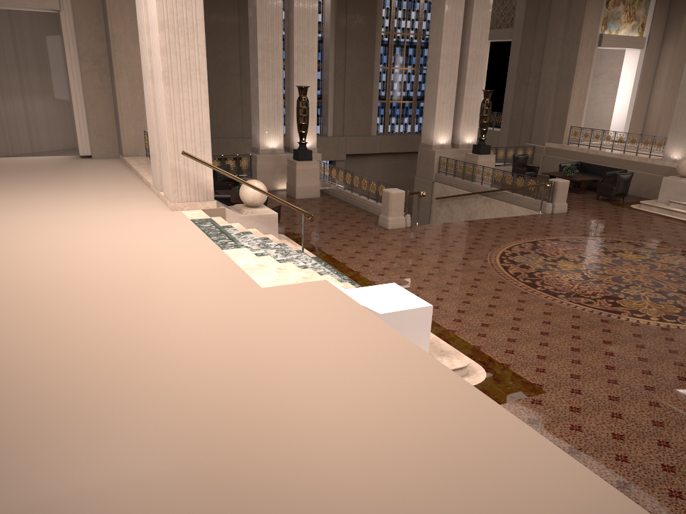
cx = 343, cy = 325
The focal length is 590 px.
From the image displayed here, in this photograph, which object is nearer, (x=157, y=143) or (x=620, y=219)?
(x=157, y=143)

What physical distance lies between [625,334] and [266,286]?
4905 mm

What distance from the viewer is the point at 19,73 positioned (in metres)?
19.4

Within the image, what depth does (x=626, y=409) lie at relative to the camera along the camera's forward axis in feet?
20.1

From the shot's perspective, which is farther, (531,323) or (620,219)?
(620,219)

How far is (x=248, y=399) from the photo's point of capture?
4.21 metres

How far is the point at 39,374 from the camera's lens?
4453 millimetres

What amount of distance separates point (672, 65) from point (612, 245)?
530 inches

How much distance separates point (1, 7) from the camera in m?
13.0

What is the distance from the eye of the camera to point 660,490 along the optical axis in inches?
194

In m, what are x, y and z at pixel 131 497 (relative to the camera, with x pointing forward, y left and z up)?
(3.22, 1.15, -0.94)

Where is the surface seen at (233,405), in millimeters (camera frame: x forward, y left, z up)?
(4130, 766, -564)

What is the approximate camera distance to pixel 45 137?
2041 centimetres

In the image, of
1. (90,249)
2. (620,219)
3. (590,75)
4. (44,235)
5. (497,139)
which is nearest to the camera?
(90,249)

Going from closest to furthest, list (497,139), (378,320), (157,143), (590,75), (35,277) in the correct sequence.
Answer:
1. (378,320)
2. (35,277)
3. (157,143)
4. (590,75)
5. (497,139)

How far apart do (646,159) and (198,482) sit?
18.0 metres

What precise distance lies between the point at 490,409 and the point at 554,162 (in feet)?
60.2

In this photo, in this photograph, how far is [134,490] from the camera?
3272 millimetres

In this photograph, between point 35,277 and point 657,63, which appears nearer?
point 35,277

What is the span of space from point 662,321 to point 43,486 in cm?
817

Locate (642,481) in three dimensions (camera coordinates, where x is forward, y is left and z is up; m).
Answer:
(5.04, -2.56, -1.34)

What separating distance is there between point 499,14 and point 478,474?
2310 cm

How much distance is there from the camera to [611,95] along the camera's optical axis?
2461 centimetres
